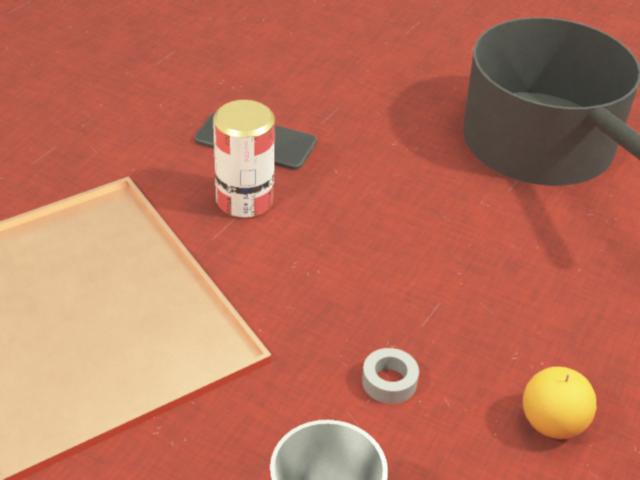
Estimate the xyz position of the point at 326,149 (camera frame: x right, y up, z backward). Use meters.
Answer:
(0.008, 0.112, -1.259)

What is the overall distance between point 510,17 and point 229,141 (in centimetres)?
61.8

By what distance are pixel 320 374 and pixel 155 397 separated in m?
0.161

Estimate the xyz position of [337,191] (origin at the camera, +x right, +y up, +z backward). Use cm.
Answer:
(2.1, 5.7, -120.0)

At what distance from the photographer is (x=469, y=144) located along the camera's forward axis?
4.163ft

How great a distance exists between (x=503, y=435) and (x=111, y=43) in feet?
2.622

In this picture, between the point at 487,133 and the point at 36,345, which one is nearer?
the point at 36,345

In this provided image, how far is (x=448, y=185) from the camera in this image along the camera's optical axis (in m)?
1.217

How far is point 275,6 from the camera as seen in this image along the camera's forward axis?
1.508 m

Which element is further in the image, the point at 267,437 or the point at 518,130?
the point at 518,130

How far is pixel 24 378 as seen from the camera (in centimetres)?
97.1

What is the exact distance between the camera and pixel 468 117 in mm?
1258

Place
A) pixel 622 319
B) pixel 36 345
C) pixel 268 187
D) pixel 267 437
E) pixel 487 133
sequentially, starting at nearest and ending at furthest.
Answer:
pixel 267 437
pixel 36 345
pixel 622 319
pixel 268 187
pixel 487 133

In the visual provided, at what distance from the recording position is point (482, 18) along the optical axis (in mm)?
1509

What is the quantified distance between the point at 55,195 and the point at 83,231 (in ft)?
0.251

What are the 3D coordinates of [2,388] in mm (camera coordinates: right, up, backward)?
(-300, -141, -961)

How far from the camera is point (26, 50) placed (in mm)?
1393

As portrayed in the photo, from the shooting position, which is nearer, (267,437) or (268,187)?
(267,437)

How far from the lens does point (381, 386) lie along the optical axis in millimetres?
962

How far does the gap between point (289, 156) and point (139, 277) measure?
0.260 m

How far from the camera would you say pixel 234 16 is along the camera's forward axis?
148.2 centimetres

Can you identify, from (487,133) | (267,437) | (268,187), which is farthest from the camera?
(487,133)

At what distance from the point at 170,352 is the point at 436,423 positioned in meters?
0.269
